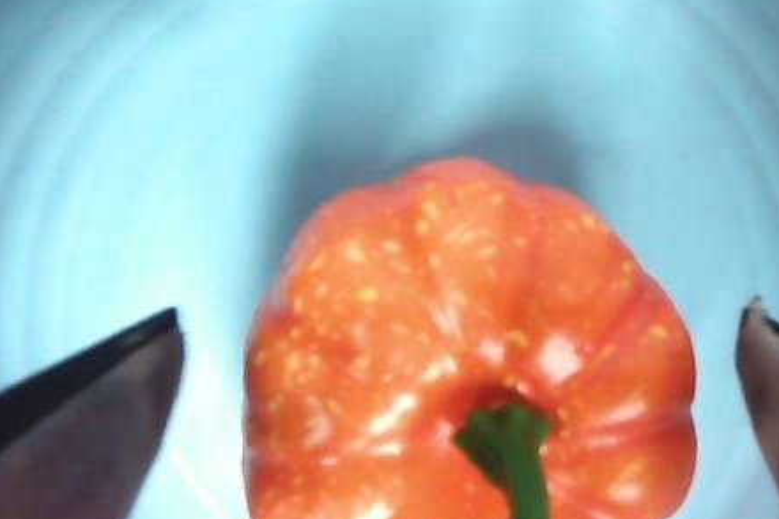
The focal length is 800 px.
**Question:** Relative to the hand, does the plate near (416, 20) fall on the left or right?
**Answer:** Easy: left.

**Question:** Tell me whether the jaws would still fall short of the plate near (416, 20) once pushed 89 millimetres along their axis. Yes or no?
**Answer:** No.

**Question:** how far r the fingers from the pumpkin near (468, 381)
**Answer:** Looks like 20 millimetres.

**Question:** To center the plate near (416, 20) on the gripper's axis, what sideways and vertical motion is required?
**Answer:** Move 10 millimetres left and 41 millimetres up.

